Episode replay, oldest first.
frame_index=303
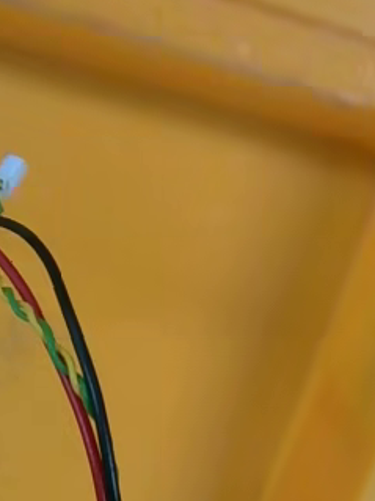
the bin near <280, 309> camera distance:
26.4 centimeters
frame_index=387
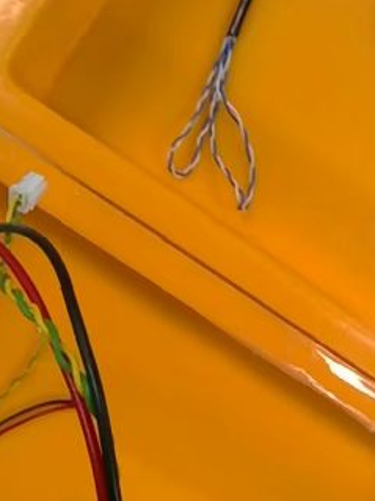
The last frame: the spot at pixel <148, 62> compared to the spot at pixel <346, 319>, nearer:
The spot at pixel <346, 319>
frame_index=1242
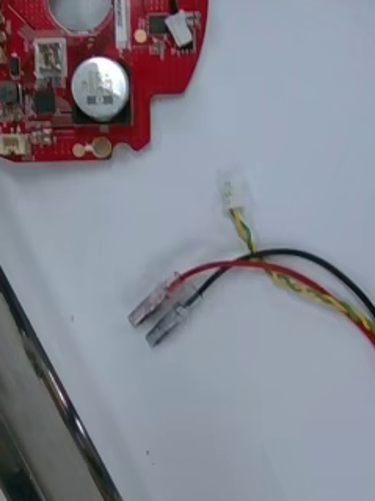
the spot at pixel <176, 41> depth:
19.1 centimeters
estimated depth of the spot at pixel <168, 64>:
19.1 centimeters
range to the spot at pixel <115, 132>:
19.2 centimeters
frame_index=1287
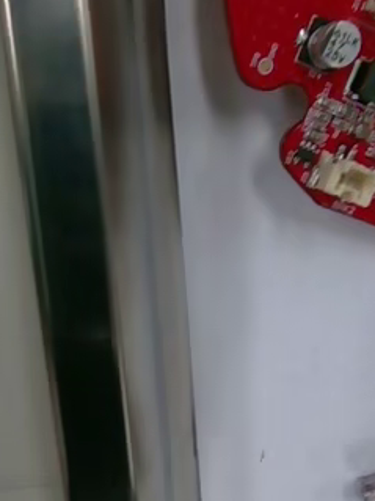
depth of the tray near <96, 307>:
8.7 centimeters
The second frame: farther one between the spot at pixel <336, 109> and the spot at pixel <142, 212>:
The spot at pixel <336, 109>
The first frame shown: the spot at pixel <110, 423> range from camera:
26.1 centimeters
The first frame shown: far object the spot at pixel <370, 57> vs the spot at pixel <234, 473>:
The spot at pixel <234, 473>
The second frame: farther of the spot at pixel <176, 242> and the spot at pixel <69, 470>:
The spot at pixel <69, 470>
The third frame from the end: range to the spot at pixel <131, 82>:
29.1 centimeters
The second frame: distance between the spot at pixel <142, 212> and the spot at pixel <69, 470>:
14.8 centimeters
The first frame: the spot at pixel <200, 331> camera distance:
26.1 centimeters
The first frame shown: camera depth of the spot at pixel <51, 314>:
25.1 centimeters
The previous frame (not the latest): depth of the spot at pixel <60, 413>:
20.3 centimeters
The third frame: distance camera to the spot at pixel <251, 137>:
19.5 centimeters
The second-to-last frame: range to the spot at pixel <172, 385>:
20.4 centimeters
